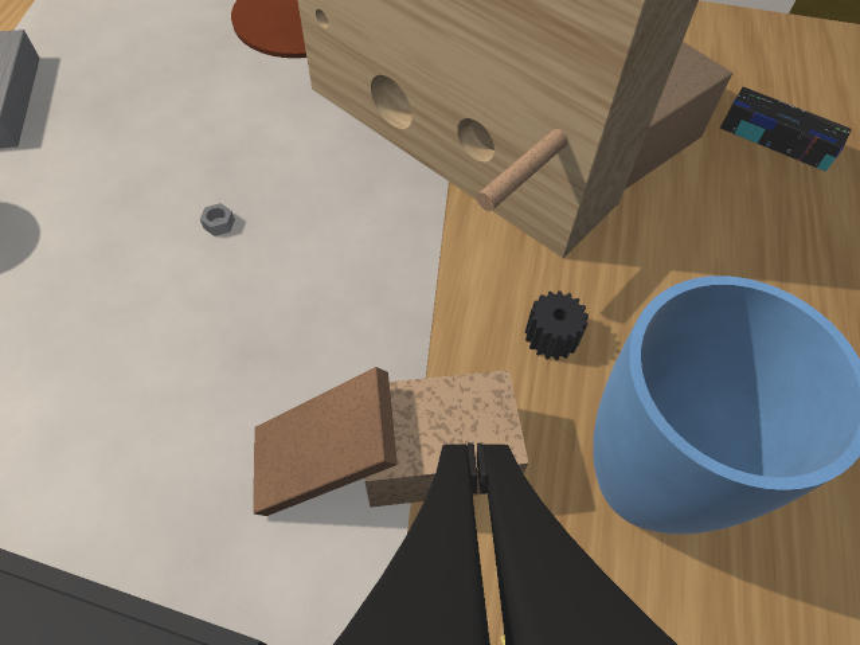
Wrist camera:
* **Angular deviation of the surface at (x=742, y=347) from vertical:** 3 deg
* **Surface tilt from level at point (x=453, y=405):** 0 deg
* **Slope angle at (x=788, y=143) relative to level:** 90 deg
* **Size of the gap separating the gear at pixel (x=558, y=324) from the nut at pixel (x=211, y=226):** 7 inches
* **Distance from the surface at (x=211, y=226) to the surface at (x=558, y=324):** 8 inches
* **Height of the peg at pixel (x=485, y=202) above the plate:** 2 inches
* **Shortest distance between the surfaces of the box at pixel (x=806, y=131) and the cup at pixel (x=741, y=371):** 8 inches
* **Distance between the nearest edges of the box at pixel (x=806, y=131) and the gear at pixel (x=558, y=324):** 8 inches
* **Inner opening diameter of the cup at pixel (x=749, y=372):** 3 inches
